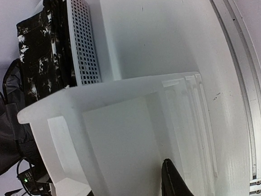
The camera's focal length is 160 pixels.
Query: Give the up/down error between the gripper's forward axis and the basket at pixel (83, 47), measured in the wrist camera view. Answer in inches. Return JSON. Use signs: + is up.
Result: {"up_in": 1.1}
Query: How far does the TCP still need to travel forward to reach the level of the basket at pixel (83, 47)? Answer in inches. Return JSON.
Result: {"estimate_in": 10.5}
